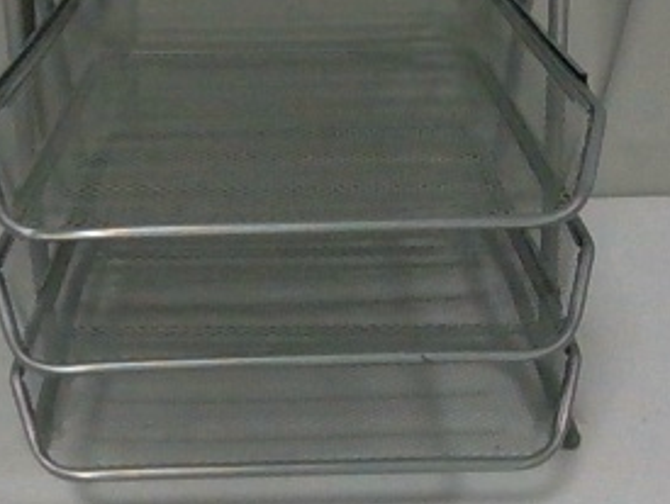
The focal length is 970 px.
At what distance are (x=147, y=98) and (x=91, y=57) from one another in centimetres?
7.7

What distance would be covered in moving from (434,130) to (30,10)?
295 mm

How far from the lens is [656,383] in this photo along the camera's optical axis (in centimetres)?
57.8

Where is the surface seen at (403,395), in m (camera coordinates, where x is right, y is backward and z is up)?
(0.038, -0.560, -0.083)

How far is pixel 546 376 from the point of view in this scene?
547mm

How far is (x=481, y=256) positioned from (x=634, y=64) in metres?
0.177

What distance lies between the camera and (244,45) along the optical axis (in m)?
0.679

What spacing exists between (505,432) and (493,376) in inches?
1.99

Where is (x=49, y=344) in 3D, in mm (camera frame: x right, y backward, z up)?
(-144, -477, -47)

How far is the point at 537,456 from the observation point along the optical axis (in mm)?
467

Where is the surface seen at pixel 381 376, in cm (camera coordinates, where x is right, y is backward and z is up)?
(2.6, -57.6, -7.4)

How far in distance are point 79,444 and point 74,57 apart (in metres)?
0.233

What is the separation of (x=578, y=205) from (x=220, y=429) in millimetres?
234

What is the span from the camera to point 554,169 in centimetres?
44.9

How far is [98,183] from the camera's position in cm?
55.5

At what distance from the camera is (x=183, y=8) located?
0.663 m

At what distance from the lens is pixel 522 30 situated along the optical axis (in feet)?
1.775

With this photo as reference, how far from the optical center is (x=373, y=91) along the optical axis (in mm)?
695
